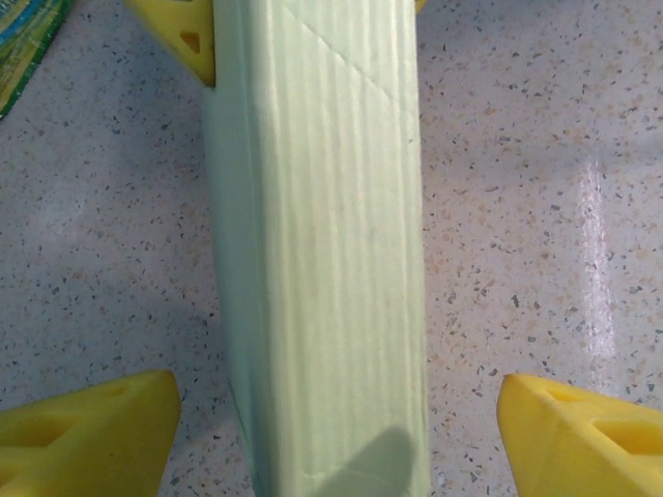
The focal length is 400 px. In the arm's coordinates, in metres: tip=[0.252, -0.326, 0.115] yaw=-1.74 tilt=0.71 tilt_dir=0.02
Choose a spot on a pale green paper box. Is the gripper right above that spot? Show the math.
Pale green paper box: pixel (321, 259)
Spot straight below the gripper: (336, 396)
Gap right in the picture ≈ 0.002 m
Gap up in the picture ≈ 0.027 m
Picture right, in the arm's axes = (cos(yaw), sin(yaw)) = (cos(-1.74), sin(-1.74)) = (-0.168, -0.986)
Picture up, in the arm's axes = (-sin(yaw), cos(yaw)) = (0.986, -0.168)
Move = gap right * picture right + gap up * picture up = 0.002 * (-0.168, -0.986) + 0.027 * (0.986, -0.168) = (0.026, -0.007) m
Target = tip + move = (0.252, -0.326) + (0.026, -0.007) = (0.278, -0.333) m
Distance to move = sqrt(0.026^2 + (-0.007)^2) = 0.027 m
Lined up (within 0.02 m)? 0.027 >= 0.02, so no
